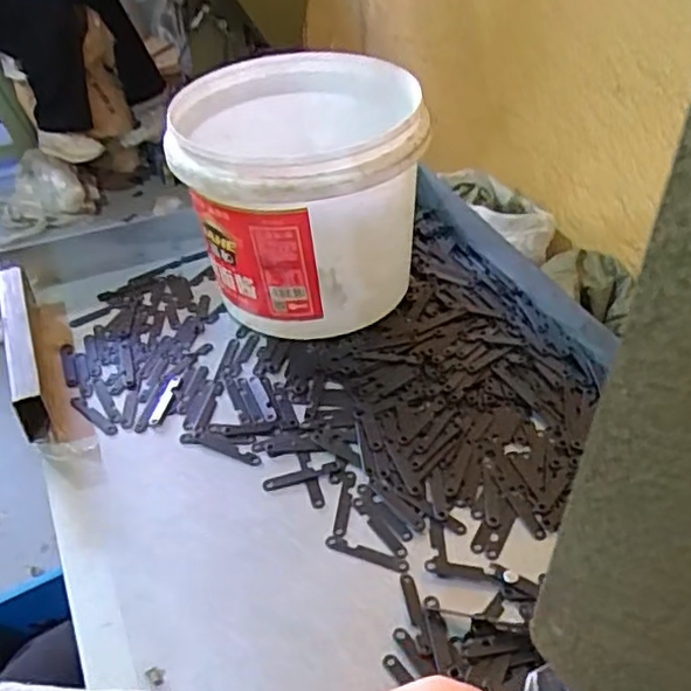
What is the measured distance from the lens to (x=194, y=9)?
2295 millimetres

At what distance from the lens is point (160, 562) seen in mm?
425

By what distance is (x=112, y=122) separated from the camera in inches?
98.02

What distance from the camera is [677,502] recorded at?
0.291 ft

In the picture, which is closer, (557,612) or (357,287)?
(557,612)

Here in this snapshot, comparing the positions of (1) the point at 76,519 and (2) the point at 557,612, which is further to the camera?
(1) the point at 76,519

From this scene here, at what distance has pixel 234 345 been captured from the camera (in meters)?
0.579

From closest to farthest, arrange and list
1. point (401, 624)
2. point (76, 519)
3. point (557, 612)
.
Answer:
point (557, 612) → point (401, 624) → point (76, 519)

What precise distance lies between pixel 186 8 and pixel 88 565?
224.6 centimetres

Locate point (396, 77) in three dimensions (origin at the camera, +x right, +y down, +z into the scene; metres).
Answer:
(0.041, -0.209, 0.594)

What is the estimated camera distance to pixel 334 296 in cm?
55.5

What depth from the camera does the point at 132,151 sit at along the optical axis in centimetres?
243.4

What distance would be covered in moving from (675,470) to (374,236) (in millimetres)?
450

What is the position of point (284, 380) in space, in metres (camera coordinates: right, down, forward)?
(-0.045, 0.027, 0.548)

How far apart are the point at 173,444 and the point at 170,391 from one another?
5.3cm

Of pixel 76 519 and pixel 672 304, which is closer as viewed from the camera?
pixel 672 304

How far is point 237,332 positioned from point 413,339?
140mm

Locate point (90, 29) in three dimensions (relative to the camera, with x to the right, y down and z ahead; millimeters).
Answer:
(-765, -943, 2292)

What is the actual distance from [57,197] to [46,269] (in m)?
1.792

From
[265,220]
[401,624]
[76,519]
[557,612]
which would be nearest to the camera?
[557,612]

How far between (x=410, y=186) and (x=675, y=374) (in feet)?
1.526

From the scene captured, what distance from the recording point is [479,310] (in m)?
0.597

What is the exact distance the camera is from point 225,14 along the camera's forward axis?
2.230 metres
